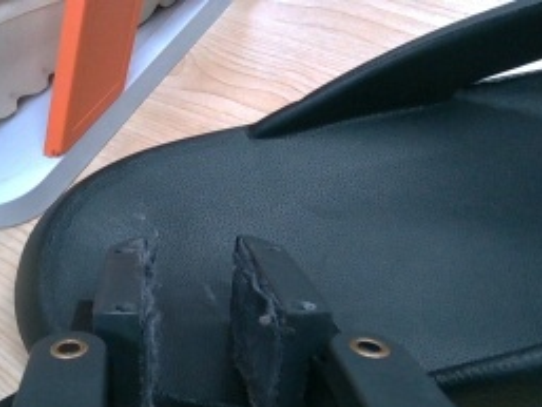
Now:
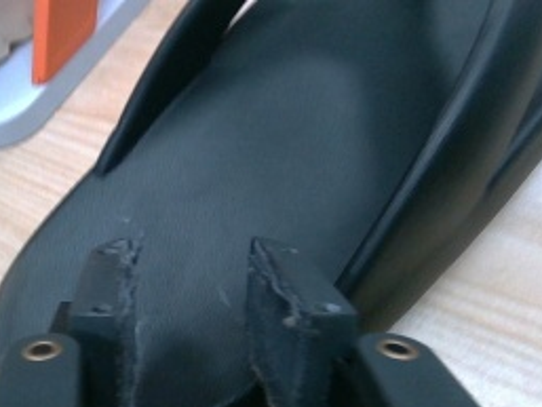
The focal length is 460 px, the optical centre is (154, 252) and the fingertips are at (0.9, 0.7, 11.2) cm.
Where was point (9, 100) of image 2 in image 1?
[13, 170]
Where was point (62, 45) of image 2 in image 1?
[84, 111]
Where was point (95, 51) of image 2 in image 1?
[120, 117]
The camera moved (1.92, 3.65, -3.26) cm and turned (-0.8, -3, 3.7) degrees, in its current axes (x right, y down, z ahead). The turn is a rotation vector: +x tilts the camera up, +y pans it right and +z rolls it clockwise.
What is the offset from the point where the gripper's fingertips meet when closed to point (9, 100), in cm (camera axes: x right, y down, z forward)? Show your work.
Same point in image 1: (13, 170)
Lens distortion: small
With the camera's turn undone = (13, 170) rotated by (0.8, 3, -3.7) degrees = (34, 173)
Shift in y = 173 - 100 = 73 px
Pixels from centre = 173 - 252 = -79 px
Depth = (focal length × move down - pixels from centre × move ahead) / shift = (460 × 3.65 - (-79) × (-3.26)) / 73 = (1679 - 257.54) / 73 = 1421.46 / 73 = 19.5 cm
Right of the camera = (x - centre x) × depth / focal length = (9 - 154) × 19.5 / 460 = -6.1 cm
Down from the camera = (y - centre y) × depth / focal length = (100 - 252) × 19.5 / 460 = -6.4 cm
Offset = (right, down, depth) - fingertips = (-6.1, -6.4, 19.5) - (0.9, 0.7, 11.2) = (-7.0, -7.1, 8.3) cm
Between the fingers? no
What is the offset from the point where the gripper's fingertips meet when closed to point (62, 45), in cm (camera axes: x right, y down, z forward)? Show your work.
Same point in image 1: (84, 111)
Lens distortion: small
With the camera's turn undone = (84, 111) rotated by (0.8, 3, -3.7) degrees = (99, 109)
Shift in y = 109 - 45 = 64 px
Pixels from centre = 109 - 252 = -143 px
Depth = (focal length × move down - pixels from centre × move ahead) / shift = (460 × 3.65 - (-143) × (-3.26)) / 64 = (1679 - 466.18) / 64 = 1212.82 / 64 = 19.0 cm
Right of the camera = (x - centre x) × depth / focal length = (62 - 154) × 19.0 / 460 = -3.8 cm
Down from the camera = (y - centre y) × depth / focal length = (45 - 252) × 19.0 / 460 = -8.6 cm
Offset = (right, down, depth) - fingertips = (-3.8, -8.6, 19.0) - (0.9, 0.7, 11.2) = (-4.7, -9.3, 7.8) cm
Between the fingers? no
